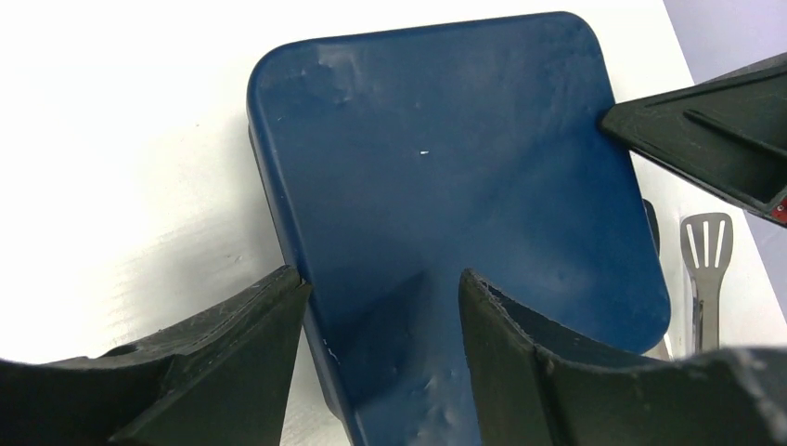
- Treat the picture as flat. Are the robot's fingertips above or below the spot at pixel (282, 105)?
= Below
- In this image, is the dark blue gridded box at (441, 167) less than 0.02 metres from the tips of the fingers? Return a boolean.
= False
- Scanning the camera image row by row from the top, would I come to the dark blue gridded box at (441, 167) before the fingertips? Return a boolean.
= True
